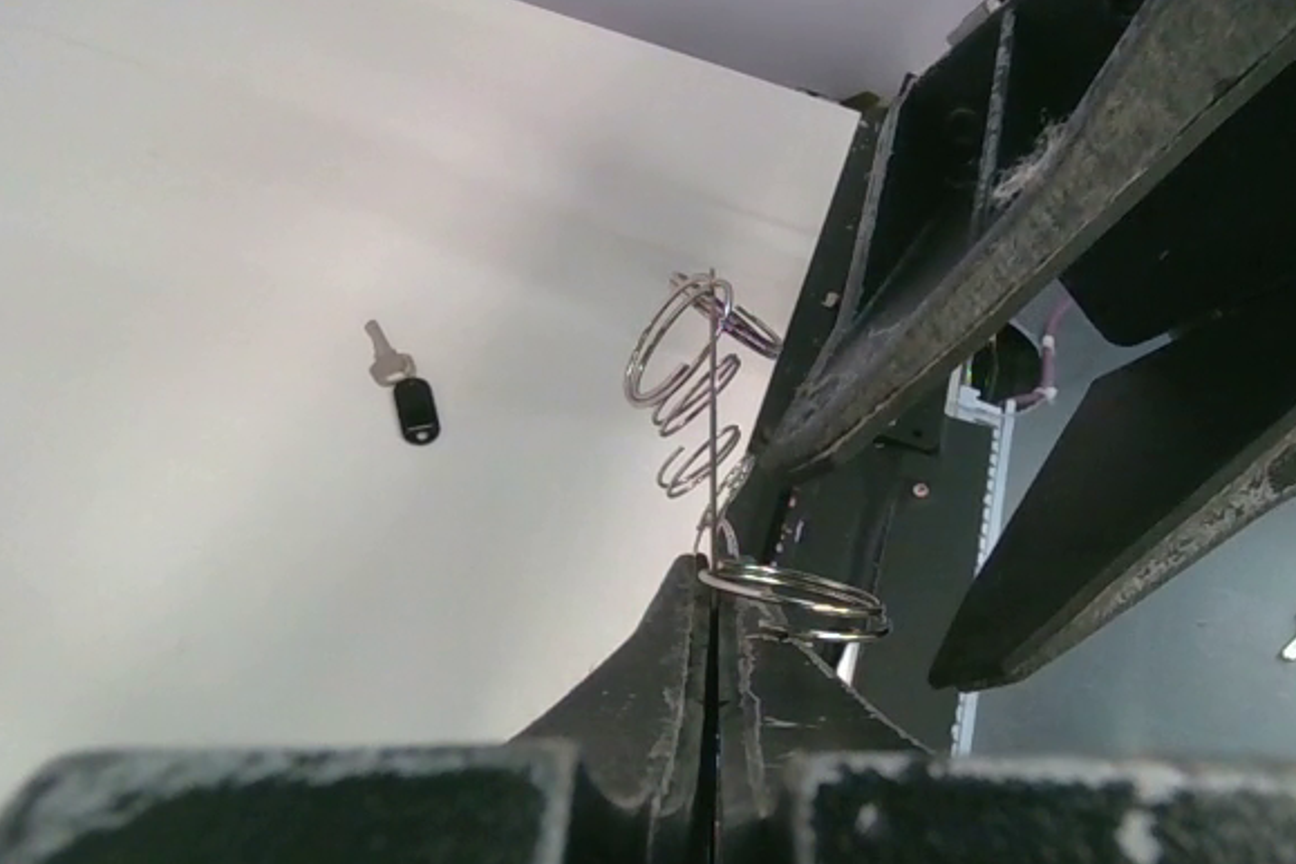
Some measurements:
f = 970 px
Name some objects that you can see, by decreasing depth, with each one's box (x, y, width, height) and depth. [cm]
silver key: [365, 320, 51, 67]; 58.7 cm
key with black tag: [365, 320, 76, 125]; 56.9 cm

